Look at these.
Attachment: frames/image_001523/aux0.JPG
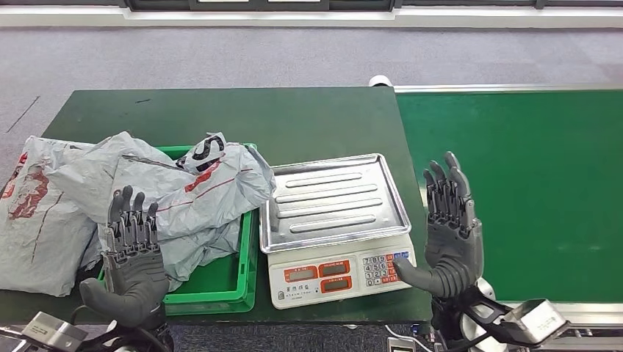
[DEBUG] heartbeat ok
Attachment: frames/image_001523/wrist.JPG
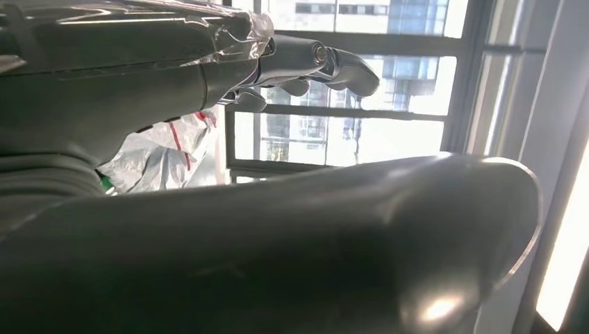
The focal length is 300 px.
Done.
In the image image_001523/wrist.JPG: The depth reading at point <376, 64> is 245 centimetres.
